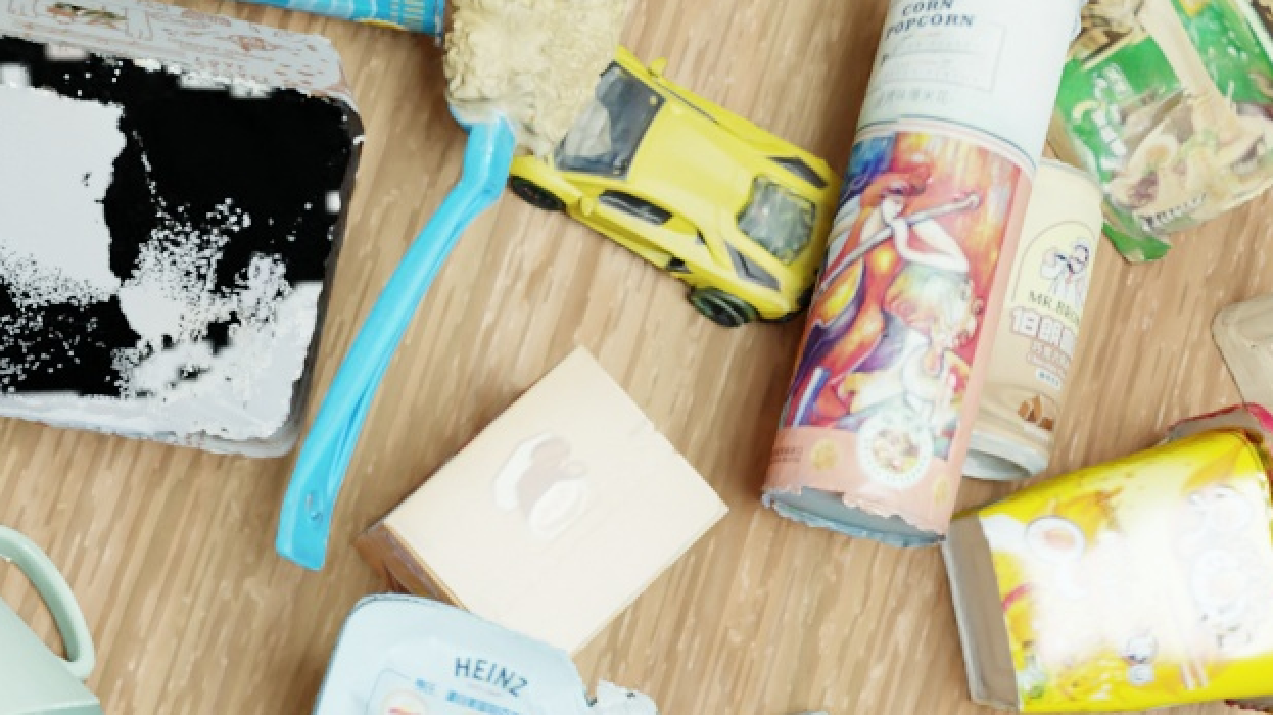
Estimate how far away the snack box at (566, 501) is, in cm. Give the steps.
Edge pixels: (395, 588), (620, 385)
Physical size: about 10.7 cm
Apparent size = sqrt((620 - 395)^2 + (588 - 385)^2) = 303 px
Focal length: about 1870 px
Distance from the camera = focal length * physical size / apparent size = 1870 * 10.7 / 303 = 66.0 cm
